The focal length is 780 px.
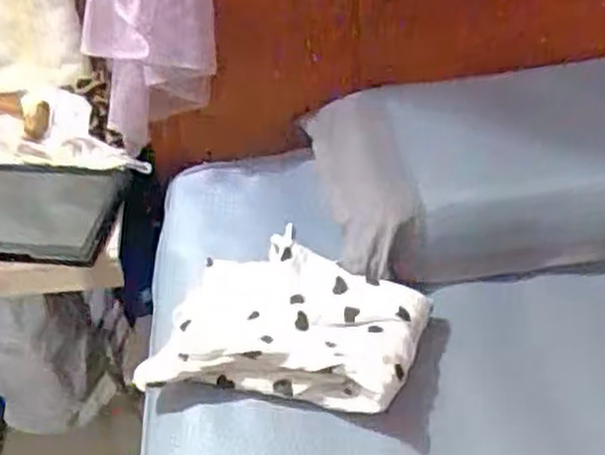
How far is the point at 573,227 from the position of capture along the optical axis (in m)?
1.060

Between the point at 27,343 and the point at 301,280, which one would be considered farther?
the point at 27,343

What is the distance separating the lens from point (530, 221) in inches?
42.03

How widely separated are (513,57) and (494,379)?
1.826 ft

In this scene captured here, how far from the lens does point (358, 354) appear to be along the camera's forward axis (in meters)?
0.856

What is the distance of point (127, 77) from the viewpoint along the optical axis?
123.7 cm

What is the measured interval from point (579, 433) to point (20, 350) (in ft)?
2.667

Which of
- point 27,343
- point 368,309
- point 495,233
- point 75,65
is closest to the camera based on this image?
point 368,309

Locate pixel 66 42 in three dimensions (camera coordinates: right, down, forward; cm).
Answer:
(-38.4, -29.6, 131.8)

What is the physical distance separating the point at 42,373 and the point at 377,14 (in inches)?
29.77

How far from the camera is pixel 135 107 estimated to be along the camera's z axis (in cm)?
127.4

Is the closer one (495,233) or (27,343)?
(495,233)

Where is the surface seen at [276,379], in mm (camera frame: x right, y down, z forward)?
(-29, 169, 859)

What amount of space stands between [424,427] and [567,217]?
0.401 metres

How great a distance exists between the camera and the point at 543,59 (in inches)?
50.94

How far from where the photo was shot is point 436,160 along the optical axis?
120.2 centimetres

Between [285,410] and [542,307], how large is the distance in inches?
14.82

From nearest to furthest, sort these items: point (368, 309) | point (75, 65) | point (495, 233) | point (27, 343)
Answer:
point (368, 309), point (495, 233), point (27, 343), point (75, 65)

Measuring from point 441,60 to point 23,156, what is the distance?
67.7cm

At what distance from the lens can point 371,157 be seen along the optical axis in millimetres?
1239

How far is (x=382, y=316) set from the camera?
0.905 m

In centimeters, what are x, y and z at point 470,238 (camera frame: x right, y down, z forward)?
(22.0, 1.8, 104.0)
